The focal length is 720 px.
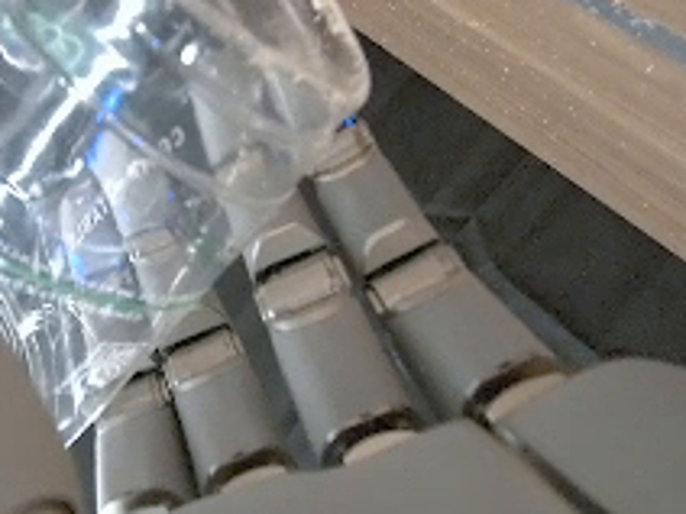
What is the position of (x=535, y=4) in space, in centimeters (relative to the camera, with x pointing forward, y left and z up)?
(32.8, -7.0, 9.2)

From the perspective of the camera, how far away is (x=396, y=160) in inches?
23.28

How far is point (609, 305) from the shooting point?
527mm

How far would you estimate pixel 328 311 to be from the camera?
0.113 meters

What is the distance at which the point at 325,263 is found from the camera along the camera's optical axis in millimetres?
118

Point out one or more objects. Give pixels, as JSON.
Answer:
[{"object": "clear empty cup", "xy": [95, 79]}]

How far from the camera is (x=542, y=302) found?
54.0 centimetres

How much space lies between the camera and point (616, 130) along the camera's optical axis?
1.302ft

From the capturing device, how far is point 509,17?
1.179 ft

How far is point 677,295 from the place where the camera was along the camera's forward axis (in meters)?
0.519
